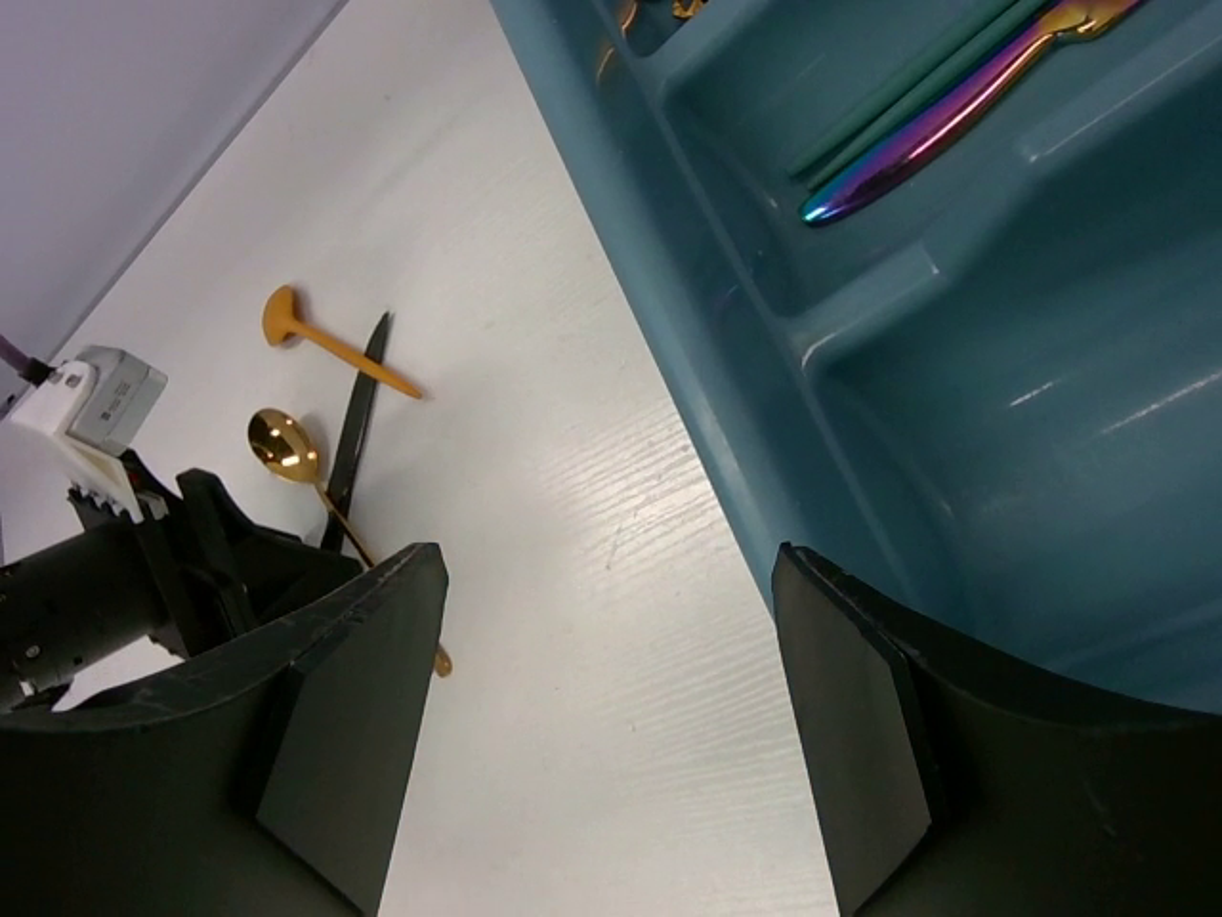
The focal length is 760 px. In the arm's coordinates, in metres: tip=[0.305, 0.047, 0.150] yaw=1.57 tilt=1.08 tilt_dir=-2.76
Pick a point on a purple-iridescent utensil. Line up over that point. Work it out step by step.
Purple-iridescent utensil: at (955, 115)
Where the gripper would land: (739, 554)
Offset right in the picture ≈ 0.045 m
Offset up in the picture ≈ 0.146 m
Picture right, in the arm's axes = (cos(yaw), sin(yaw)) = (cos(1.57), sin(1.57)) = (0.001, 1.000)
Picture up, in the arm's axes = (-sin(yaw), cos(yaw)) = (-1.000, 0.001)
Move = offset right * picture right + offset up * picture up = 0.045 * (0.001, 1.000) + 0.146 * (-1.000, 0.001) = (-0.146, 0.045) m
Goal = tip + move = (0.305, 0.047) + (-0.146, 0.045) = (0.159, 0.092) m
Distance to move = sqrt((-0.146)^2 + 0.045^2) = 0.153 m
Already lined up (within 0.02 m)? 0.153 >= 0.02, so no
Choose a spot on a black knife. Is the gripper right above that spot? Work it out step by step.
Black knife: at (358, 430)
Where the gripper would land: (739, 554)
Offset right in the picture ≈ -0.284 m
Offset up in the picture ≈ 0.066 m
Picture right, in the arm's axes = (cos(yaw), sin(yaw)) = (cos(1.57), sin(1.57)) = (0.001, 1.000)
Picture up, in the arm's axes = (-sin(yaw), cos(yaw)) = (-1.000, 0.001)
Move = offset right * picture right + offset up * picture up = -0.284 * (0.001, 1.000) + 0.066 * (-1.000, 0.001) = (-0.066, -0.284) m
Goal = tip + move = (0.305, 0.047) + (-0.066, -0.284) = (0.239, -0.237) m
Distance to move = sqrt((-0.066)^2 + (-0.284)^2) = 0.292 m
Lined up (within 0.02 m)? 0.292 >= 0.02, so no
